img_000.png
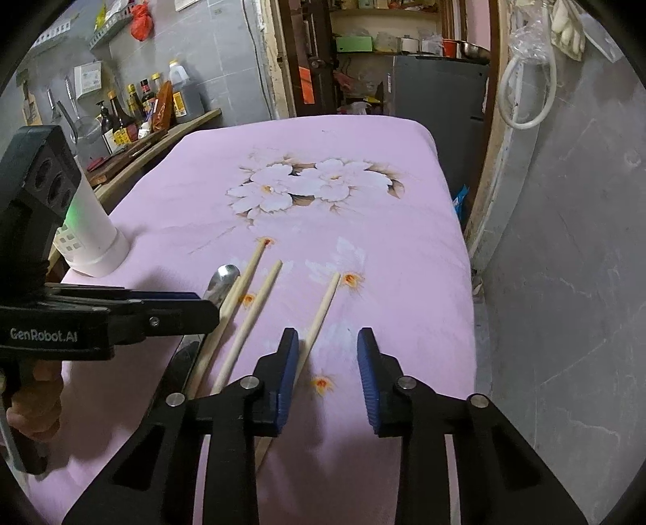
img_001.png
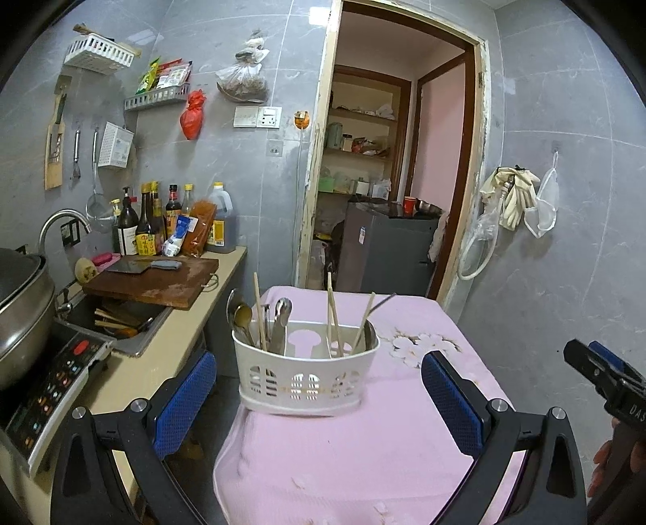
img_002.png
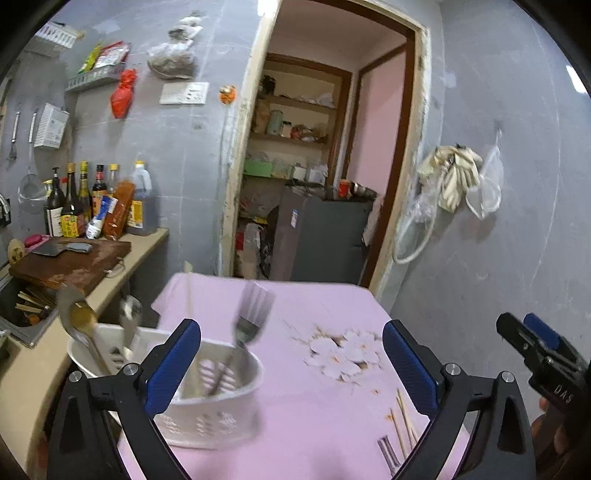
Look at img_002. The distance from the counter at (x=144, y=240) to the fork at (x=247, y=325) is 632 mm.
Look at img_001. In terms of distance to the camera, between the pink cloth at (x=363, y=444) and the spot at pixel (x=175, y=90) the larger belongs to the spot at pixel (x=175, y=90).
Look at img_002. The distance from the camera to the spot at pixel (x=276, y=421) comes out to 232 mm.
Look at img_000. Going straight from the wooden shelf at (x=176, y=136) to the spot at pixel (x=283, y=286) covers 679 mm.
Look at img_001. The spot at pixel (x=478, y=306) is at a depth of 1011 mm.
